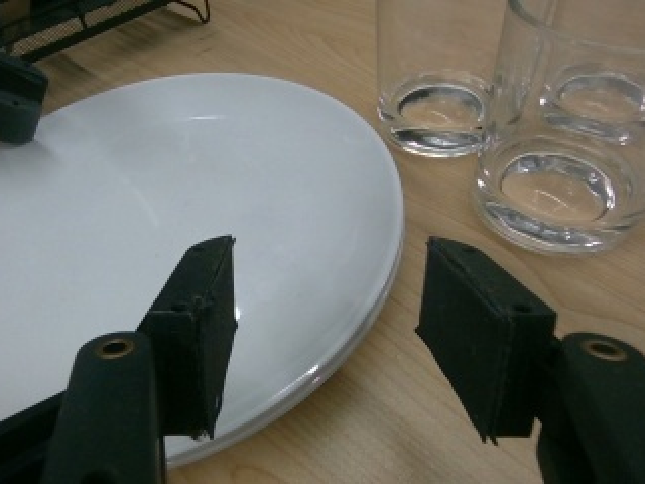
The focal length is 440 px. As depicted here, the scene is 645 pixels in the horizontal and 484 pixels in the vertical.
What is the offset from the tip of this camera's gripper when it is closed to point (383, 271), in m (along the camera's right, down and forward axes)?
(0.018, 0.000, 0.022)

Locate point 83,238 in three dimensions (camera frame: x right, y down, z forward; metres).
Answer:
(-0.107, -0.001, 0.188)

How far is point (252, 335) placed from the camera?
0.152 m

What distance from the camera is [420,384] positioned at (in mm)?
146

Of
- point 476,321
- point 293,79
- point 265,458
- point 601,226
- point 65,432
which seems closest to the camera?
point 65,432

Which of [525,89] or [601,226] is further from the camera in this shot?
[601,226]

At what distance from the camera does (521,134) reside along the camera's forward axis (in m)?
0.153

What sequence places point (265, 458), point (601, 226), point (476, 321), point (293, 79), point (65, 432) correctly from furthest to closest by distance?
point (293, 79)
point (601, 226)
point (265, 458)
point (476, 321)
point (65, 432)

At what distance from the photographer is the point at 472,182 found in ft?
0.668

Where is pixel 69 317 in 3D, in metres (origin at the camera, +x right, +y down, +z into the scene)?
(-0.099, 0.030, 0.163)

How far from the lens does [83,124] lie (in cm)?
22.1

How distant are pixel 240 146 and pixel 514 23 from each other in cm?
13.0

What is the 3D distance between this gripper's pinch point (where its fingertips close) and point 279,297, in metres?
0.054

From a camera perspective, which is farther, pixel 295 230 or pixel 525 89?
pixel 295 230

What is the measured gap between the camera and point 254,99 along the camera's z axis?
0.226m

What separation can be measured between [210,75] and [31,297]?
0.466 ft

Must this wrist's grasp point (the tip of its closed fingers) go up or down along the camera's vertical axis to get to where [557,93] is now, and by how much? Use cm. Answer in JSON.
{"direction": "up", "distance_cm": 5.2}

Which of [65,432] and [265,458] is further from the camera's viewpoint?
[265,458]

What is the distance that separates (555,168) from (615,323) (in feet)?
0.191

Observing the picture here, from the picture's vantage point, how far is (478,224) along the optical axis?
19.1 cm

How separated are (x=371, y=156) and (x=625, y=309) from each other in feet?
0.355

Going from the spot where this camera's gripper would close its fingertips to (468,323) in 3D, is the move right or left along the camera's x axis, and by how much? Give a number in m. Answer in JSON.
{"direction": "right", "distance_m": 0.027}

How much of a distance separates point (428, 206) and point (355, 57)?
0.148 metres

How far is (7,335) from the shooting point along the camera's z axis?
6.05 inches

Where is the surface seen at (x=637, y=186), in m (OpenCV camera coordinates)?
(0.103, -0.018, 0.151)

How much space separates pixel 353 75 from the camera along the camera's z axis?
0.281m

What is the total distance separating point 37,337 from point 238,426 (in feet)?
0.350
